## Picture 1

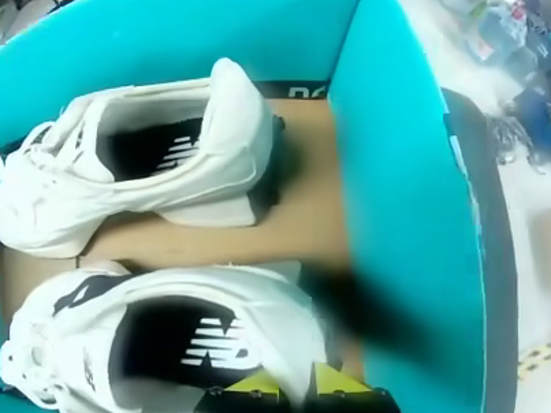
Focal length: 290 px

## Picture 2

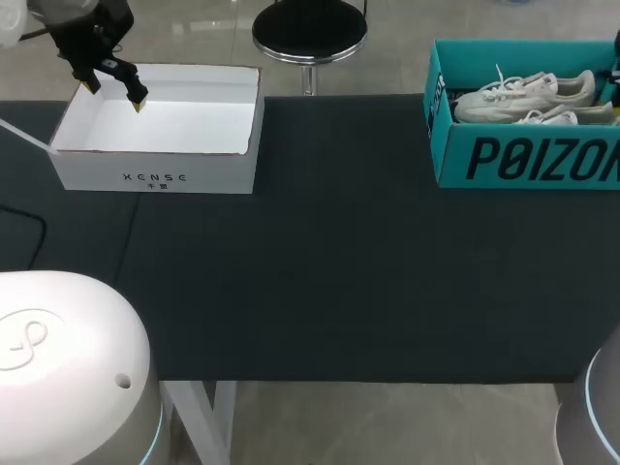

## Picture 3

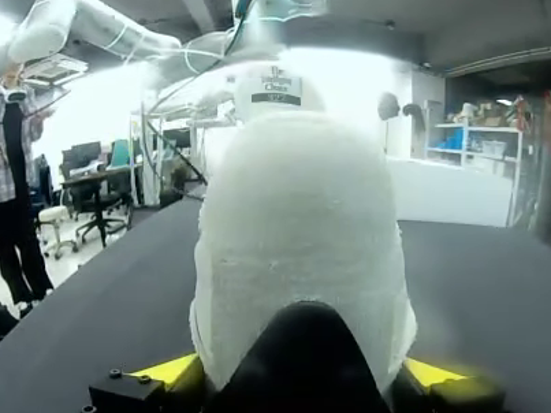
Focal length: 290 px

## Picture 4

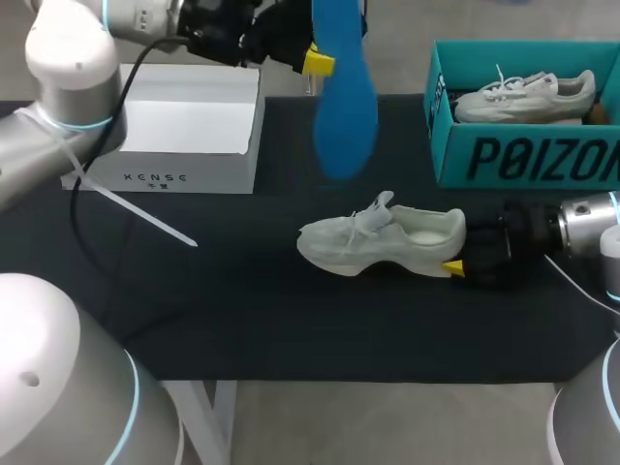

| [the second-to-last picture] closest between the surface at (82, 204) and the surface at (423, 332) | The surface at (423, 332) |
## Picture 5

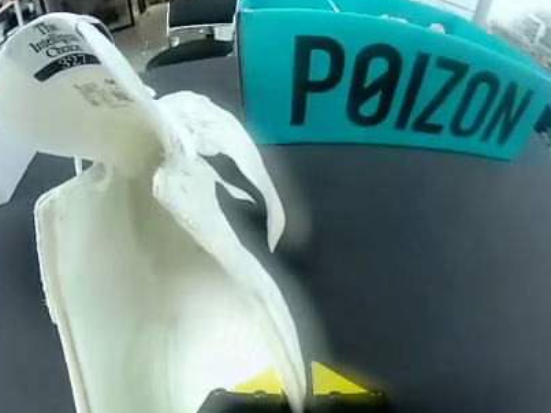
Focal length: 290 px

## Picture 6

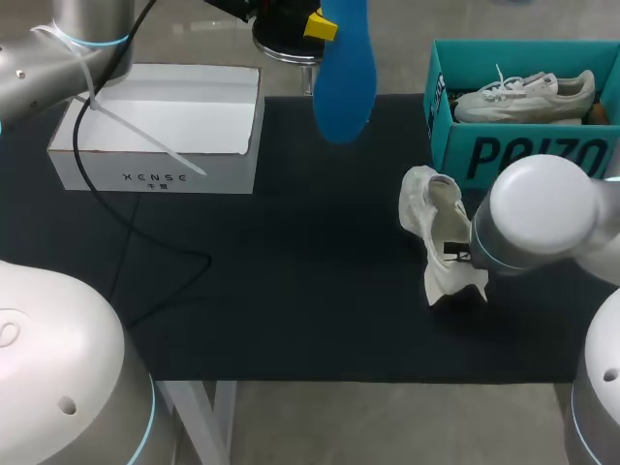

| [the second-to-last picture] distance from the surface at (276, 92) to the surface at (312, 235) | 14.6 cm |
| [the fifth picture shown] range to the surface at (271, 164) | 30.4 cm |
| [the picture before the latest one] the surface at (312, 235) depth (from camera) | 24.8 cm |
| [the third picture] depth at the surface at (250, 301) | 7.4 cm |
